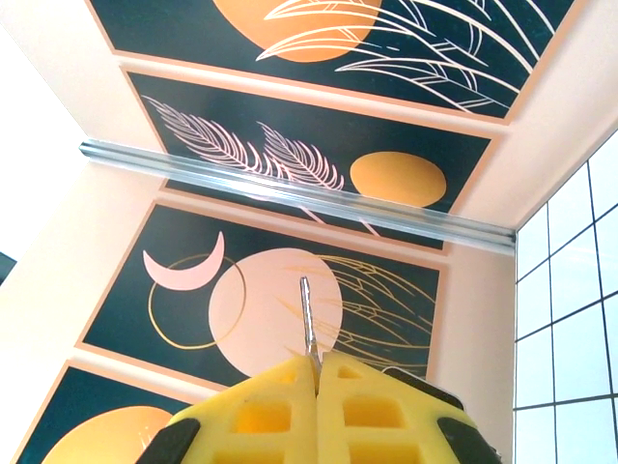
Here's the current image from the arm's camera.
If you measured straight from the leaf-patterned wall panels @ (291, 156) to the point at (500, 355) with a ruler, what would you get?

0.520 m

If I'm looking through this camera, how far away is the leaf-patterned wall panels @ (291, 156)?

0.733 m

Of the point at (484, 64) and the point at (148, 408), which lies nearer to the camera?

the point at (484, 64)

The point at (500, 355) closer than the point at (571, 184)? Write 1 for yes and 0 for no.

0

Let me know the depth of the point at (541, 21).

0.411 m

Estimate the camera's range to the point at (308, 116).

0.630 m

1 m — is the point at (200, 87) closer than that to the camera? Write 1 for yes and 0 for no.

1

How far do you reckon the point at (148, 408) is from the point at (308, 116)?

0.556 m

